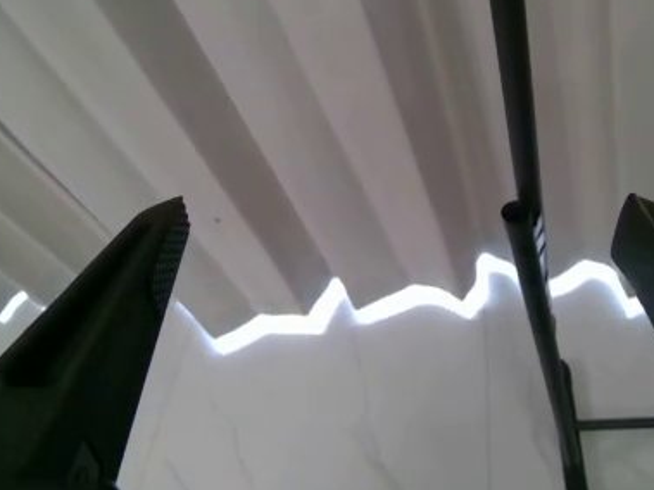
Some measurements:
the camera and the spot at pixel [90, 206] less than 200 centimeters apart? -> Yes
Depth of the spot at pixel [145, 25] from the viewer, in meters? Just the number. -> 0.838
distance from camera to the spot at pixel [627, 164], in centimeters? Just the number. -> 89.3
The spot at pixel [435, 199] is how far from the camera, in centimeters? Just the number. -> 103.0
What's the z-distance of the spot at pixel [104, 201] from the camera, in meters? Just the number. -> 1.189
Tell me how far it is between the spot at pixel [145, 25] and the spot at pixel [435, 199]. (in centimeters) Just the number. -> 56.8
